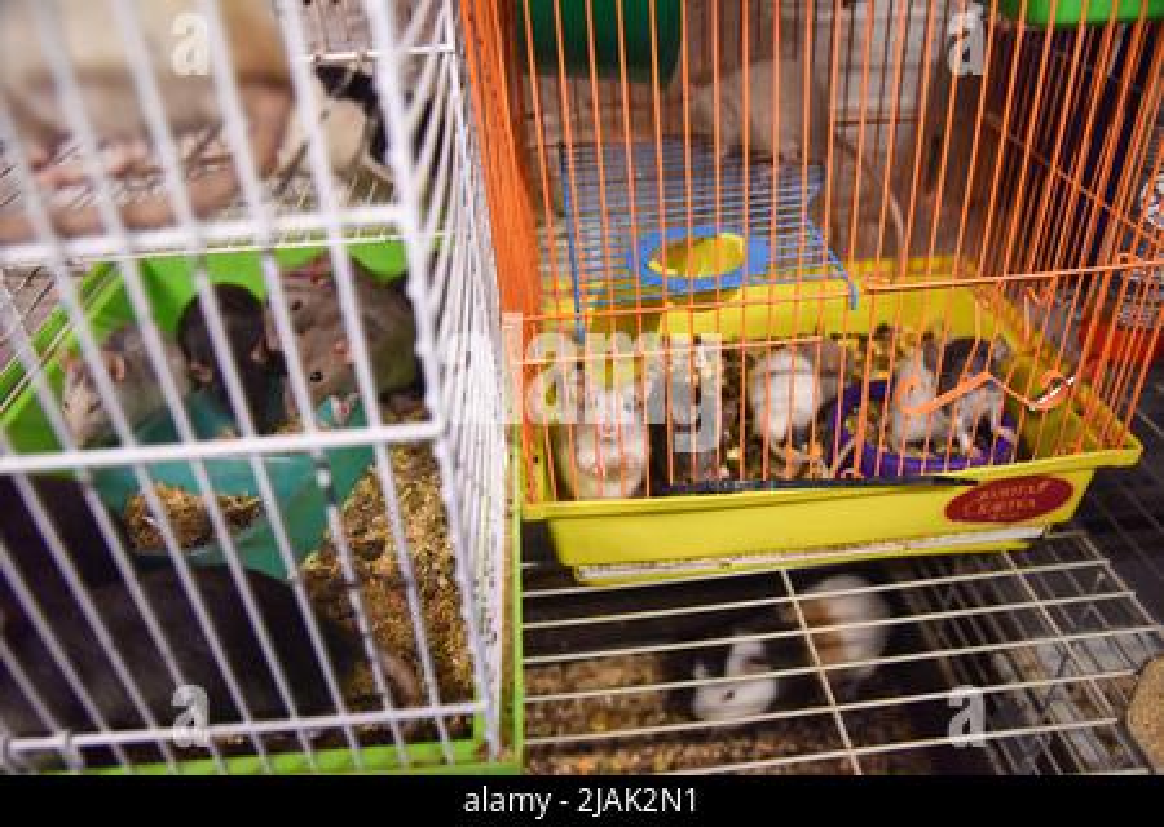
**Question:** need width of the grey rat @ (787,122)
A: 7cm
B: 10cm
C: 5cm
**Answer:** A

**Question:** Which sits further from the lens, the grey rat @ (787,122) or the yellow plastic tray @ (813,507)?
A: the yellow plastic tray
B: the grey rat
**Answer:** B

**Question:** Estimate the actual length of the yellow plastic tray @ (813,507).
A: 35cm
B: 17cm
**Answer:** A

